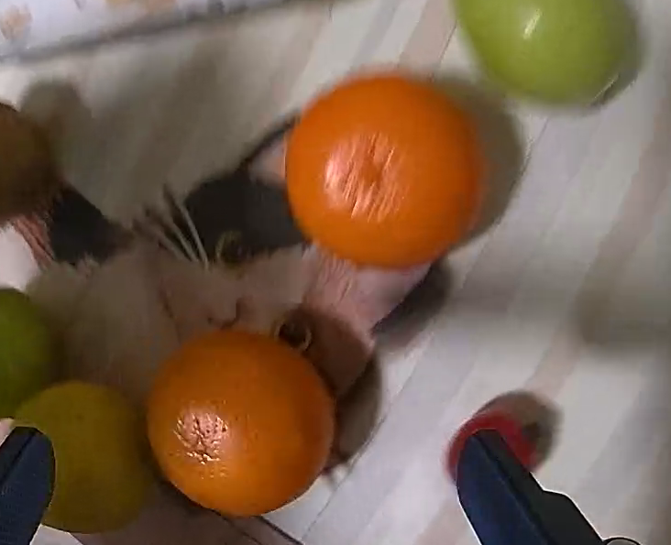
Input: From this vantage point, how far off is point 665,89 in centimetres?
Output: Around 18.1 cm.
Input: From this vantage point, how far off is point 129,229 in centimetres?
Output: Around 23.6 cm.
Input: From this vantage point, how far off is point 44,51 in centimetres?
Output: Around 23.0 cm.
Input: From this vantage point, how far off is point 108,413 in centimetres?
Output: Around 19.6 cm.
